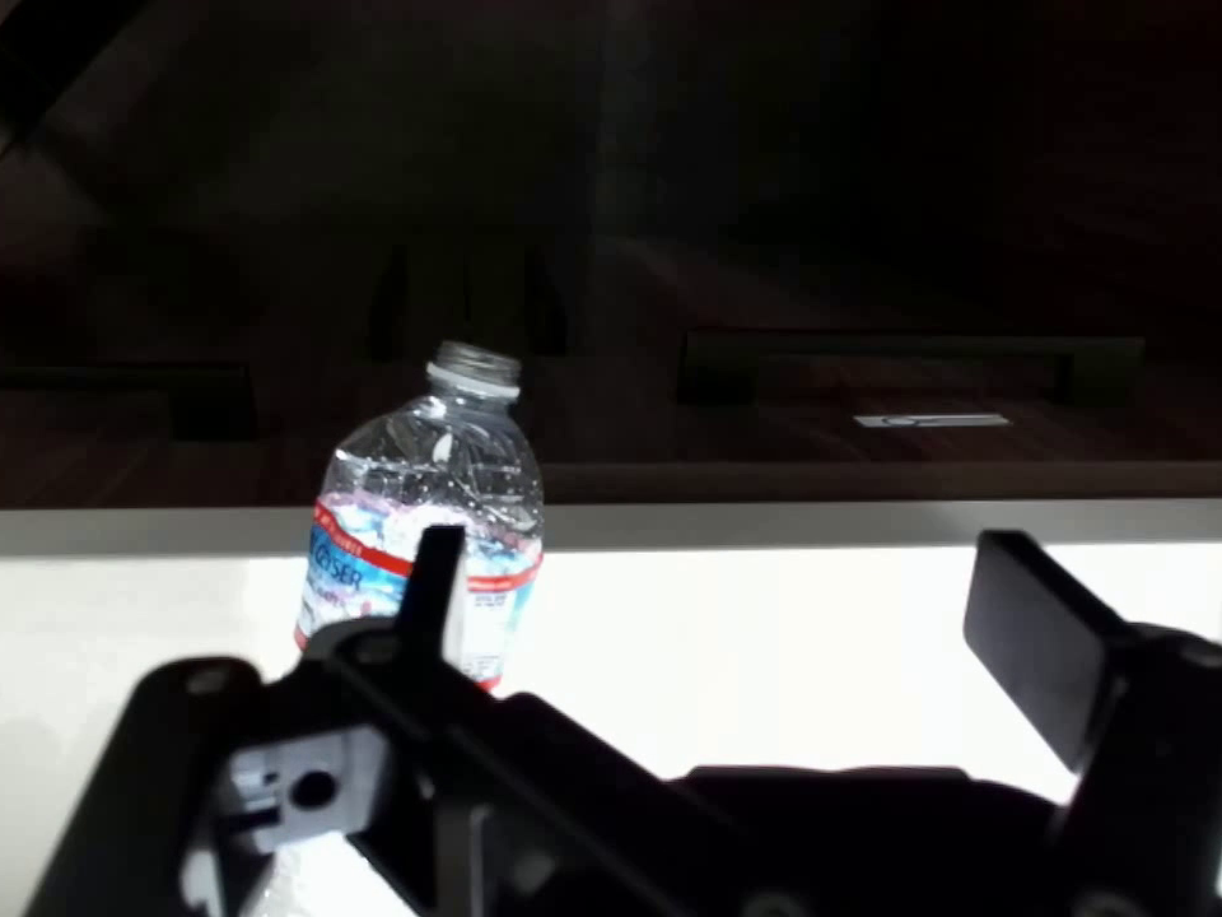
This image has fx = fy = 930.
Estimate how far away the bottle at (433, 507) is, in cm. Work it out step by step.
Actual span ≈ 6.7 cm
Endpoints: (322, 484), (542, 530)
Span in the image = √((542 − 322)² + (530 − 484)²) = 225 px
Depth = focal length × actual span / span in the image = 930 × 6.7 / 225 = 27.7 cm
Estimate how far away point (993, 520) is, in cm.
35.4
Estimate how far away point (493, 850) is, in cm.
9.7
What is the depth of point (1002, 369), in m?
0.49
